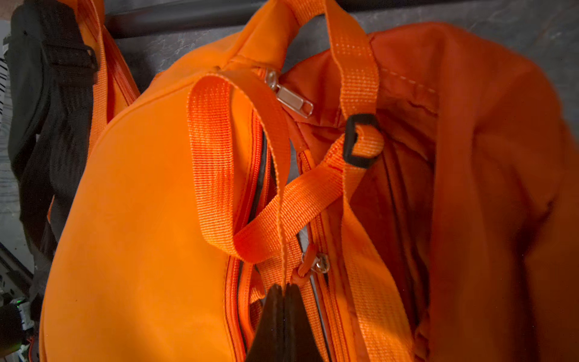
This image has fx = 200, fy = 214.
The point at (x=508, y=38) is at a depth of 4.2 inches.
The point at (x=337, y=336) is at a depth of 4.8 inches.
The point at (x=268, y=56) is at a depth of 4.2 inches.
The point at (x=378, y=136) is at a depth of 3.6 inches.
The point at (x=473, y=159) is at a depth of 3.2 inches.
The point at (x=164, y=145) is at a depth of 5.1 inches.
